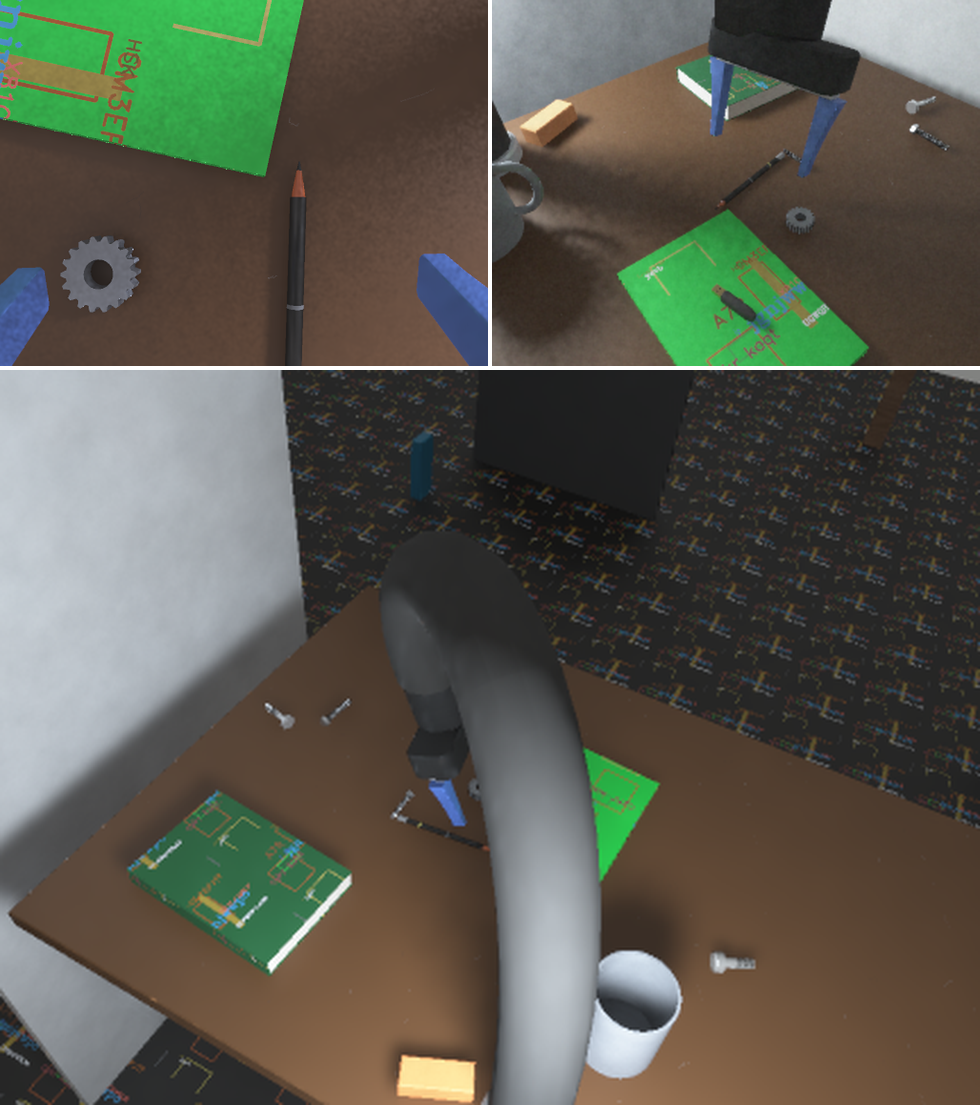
How far does the camera sit from the gear at (84, 278)? No need to be exact. -> 20 centimetres.
How far does the camera sit from the book at (127, 49)? No need to be exact. -> 21 centimetres.
How far does the camera sit from the pen at (295, 295)? No need to be exact. -> 21 centimetres.
How far does the camera sit from point (420, 155)? No need to be exact. -> 22 centimetres.
How far does the camera sit from point (93, 237)? No need to be exact. -> 21 centimetres.
How far does the camera sit from point (134, 60)? No need to be exact. -> 21 centimetres.
Camera-to-point (96, 327) range? No need to be exact. -> Roughly 21 centimetres.
